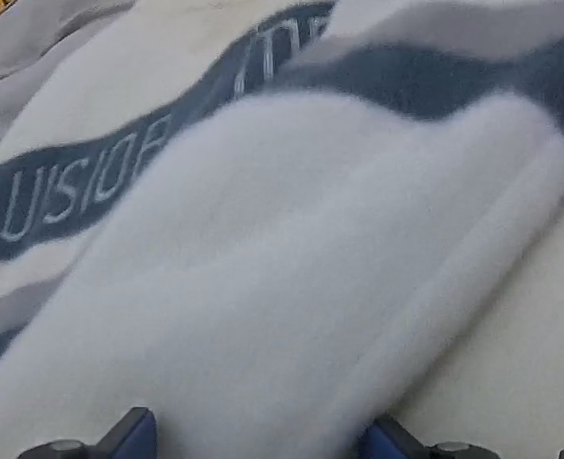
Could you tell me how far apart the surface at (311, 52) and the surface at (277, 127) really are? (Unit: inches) 2.5 in.
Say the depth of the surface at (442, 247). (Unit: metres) 0.154 m.
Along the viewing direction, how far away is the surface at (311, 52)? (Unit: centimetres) 25.4 cm.
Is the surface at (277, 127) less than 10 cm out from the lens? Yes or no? No.
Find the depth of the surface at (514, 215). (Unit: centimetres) 15.3 cm.
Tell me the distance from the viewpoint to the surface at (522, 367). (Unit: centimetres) 14.2 cm.
